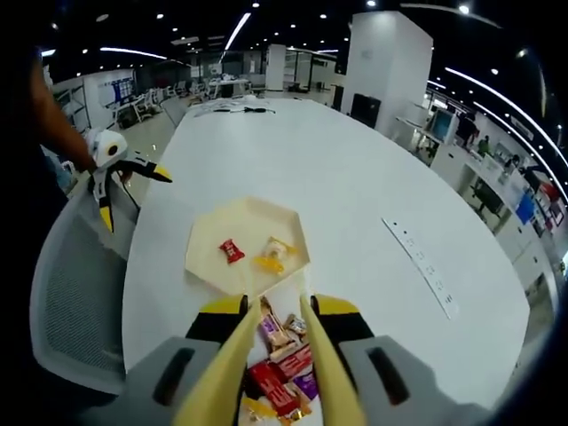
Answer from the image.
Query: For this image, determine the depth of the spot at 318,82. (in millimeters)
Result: Its depth is about 5201 millimeters.
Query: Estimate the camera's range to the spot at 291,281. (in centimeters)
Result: 29.1 centimeters, roughly.
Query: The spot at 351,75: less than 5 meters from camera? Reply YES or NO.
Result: YES.
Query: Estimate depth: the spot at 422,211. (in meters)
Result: Around 0.453 meters.
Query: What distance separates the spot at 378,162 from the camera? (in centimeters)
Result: Around 65.1 centimeters.
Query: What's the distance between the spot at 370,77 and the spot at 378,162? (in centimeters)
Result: I get 258.1 centimeters.
